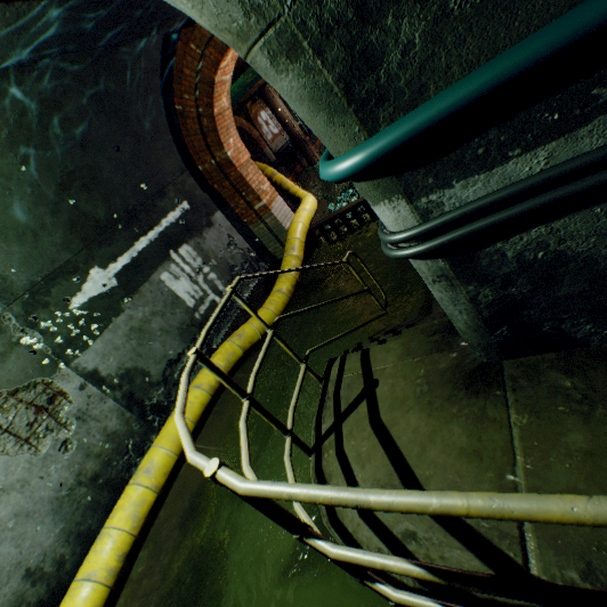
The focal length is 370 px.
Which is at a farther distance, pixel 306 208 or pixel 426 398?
pixel 306 208

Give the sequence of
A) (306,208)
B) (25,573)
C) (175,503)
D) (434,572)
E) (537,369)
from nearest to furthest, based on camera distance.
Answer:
(434,572) < (537,369) < (25,573) < (175,503) < (306,208)

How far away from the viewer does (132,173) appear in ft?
19.9

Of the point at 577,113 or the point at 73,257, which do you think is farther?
the point at 73,257

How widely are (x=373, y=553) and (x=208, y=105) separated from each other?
7.37m

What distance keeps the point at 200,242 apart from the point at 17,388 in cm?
366

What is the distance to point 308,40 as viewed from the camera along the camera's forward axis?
4.56 feet

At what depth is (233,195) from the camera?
775cm

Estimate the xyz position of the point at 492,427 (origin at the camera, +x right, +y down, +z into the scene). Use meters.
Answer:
(1.10, 0.71, 2.08)

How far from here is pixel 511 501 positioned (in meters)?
0.66

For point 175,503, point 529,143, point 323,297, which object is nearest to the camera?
point 529,143

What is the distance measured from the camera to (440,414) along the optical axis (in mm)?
2357

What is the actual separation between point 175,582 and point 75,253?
418 centimetres

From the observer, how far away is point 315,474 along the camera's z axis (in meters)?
2.69

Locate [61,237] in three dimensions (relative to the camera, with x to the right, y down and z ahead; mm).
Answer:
(-3202, -881, 5018)

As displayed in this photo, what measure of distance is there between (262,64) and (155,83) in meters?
5.67

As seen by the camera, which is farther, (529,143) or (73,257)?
(73,257)

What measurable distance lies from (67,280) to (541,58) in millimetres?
5551

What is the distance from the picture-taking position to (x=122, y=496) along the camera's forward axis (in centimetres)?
455

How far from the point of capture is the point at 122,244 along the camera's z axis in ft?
19.0

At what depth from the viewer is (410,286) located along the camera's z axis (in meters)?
5.15

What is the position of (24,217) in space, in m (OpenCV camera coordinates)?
(-3.35, -1.05, 4.58)

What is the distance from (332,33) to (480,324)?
1730 mm
